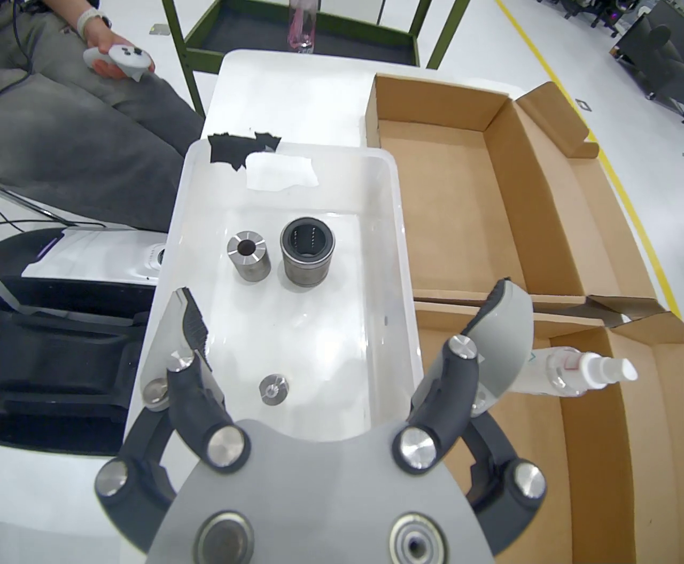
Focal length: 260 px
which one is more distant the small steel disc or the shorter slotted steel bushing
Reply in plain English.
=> Seen from the camera, of the small steel disc and the shorter slotted steel bushing the further one is the shorter slotted steel bushing.
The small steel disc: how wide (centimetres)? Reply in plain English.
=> The width of the small steel disc is 2.3 centimeters.
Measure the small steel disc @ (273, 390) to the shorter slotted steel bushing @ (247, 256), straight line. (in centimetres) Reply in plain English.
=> Straight-line distance, the small steel disc to the shorter slotted steel bushing: 12.6 centimeters.
